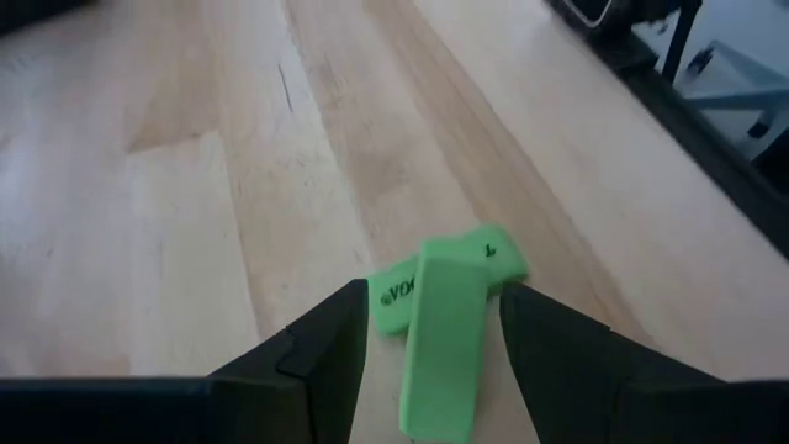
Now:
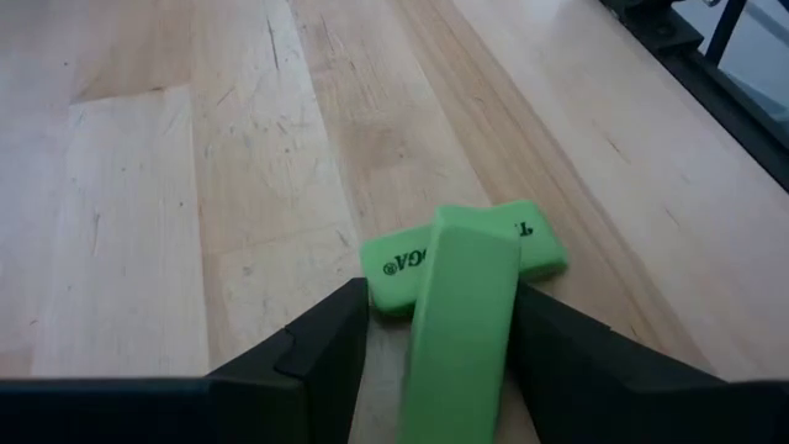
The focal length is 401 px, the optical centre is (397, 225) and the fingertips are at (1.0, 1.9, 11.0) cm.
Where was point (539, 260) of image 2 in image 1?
[503, 274]
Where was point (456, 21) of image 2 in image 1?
[441, 52]
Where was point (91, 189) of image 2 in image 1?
[153, 225]
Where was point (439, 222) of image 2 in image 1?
[422, 255]
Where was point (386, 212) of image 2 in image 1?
[392, 232]
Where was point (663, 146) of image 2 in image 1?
[624, 160]
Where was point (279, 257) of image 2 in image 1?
[308, 274]
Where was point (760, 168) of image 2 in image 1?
[707, 176]
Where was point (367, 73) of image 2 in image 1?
[368, 107]
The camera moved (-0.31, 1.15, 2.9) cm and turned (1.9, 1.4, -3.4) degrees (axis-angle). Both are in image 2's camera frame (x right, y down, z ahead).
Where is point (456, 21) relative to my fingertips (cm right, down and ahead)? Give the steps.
Match in image 1: (441, 52)
Lens distortion: small
Corrected for the turn = (441, 52) rotated by (-1.9, -1.4, 3.4) degrees = (440, 71)
Shift in y = 71 - 21 = 50 px
Pixels from centre = 71 - 225 = -154 px
Depth = (focal length * move down - pixels from centre * move ahead) / shift = (401 * 1.15 - (-154) * 2.9) / 50 = (461.15 - (-446.6)) / 50 = 907.75 / 50 = 18.2 cm
Right of the camera = (x - centre x) * depth / focal length = (456 - 397) * 18.2 / 401 = 2.7 cm
Down from the camera = (y - centre y) * depth / focal length = (21 - 225) * 18.2 / 401 = -9.3 cm
From the fingertips = (right, down, depth) - fingertips = (2.7, -9.3, 18.2) - (1.0, 1.9, 11.0) = (1.7, -11.2, 7.2) cm
Would closing now pinch that exact spot? no
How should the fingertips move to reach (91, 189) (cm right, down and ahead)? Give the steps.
Match in image 1: (153, 225)
Lens distortion: small
Corrected for the turn = (153, 225) rotated by (-1.9, -1.4, 3.4) degrees = (139, 223)
Shift in x = 139 - 91 = 48 px
Pixels from centre = 139 - 397 = -258 px
Depth = (focal length * move right - pixels from centre * move ahead) / shift = (401 * (-0.31) - (-258) * 2.9) / 48 = (-124.31 - (-748.2)) / 48 = 623.89 / 48 = 13.0 cm
Right of the camera ~ -10.1 cm
Down from the camera ~ -1.2 cm
From the fingertips = (right, down, depth) - fingertips = (-10.1, -1.2, 13.0) - (1.0, 1.9, 11.0) = (-11.1, -3.1, 2.0) cm
Would closing now pinch that exact spot? no
